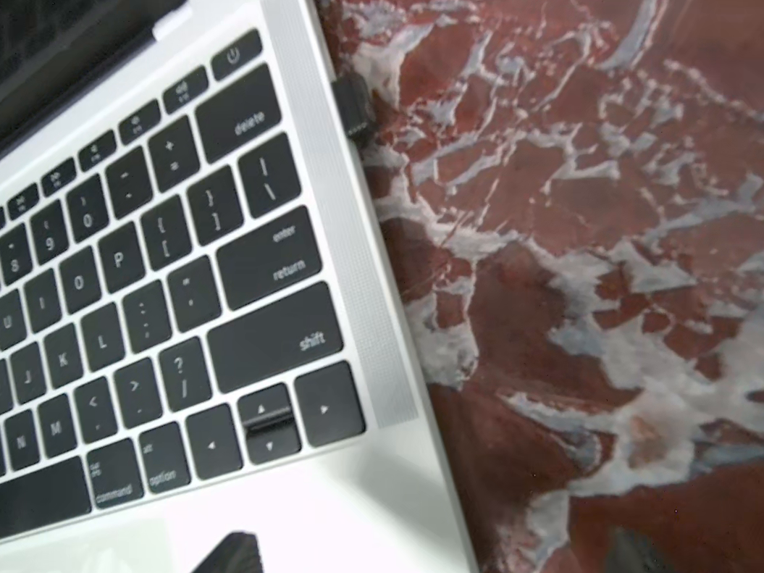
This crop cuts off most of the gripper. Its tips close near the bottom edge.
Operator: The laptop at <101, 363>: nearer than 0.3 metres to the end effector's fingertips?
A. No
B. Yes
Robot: B
